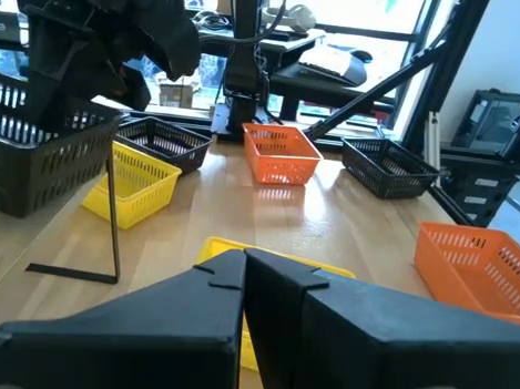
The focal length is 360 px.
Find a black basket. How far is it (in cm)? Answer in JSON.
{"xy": [413, 177], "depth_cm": 61.7}
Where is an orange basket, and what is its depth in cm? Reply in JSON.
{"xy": [481, 273], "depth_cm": 47.5}
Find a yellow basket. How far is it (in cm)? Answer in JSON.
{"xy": [139, 195], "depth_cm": 47.0}
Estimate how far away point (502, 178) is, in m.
0.80
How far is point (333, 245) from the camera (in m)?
0.51
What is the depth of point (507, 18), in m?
2.96
